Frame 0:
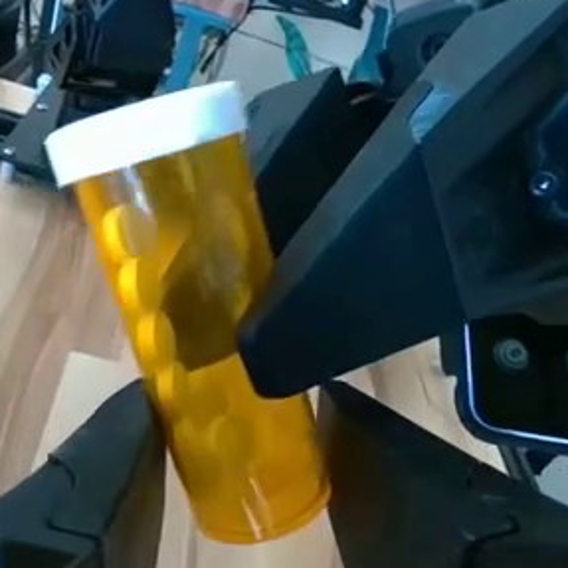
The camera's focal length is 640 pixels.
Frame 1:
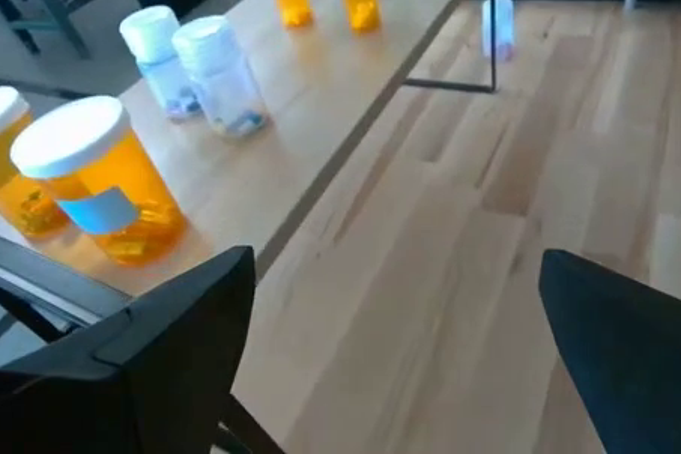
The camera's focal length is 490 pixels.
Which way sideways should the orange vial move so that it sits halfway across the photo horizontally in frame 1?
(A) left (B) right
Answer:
(B)
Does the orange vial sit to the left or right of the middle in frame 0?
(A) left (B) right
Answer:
(A)
